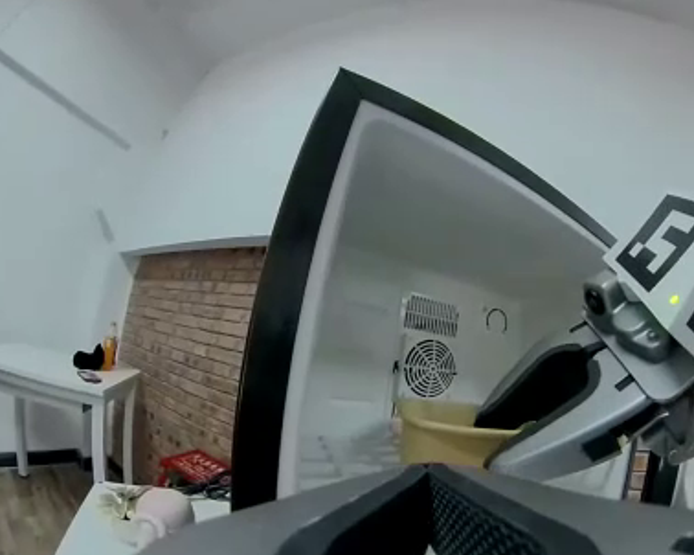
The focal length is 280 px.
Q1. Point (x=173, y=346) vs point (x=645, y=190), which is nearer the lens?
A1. Point (x=645, y=190) sits closer.

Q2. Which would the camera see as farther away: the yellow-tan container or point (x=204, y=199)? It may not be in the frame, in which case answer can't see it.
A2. Probably point (x=204, y=199).

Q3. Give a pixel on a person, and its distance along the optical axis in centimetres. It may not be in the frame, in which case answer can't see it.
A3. can't see it

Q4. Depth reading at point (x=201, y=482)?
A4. The depth is 44.2 cm.

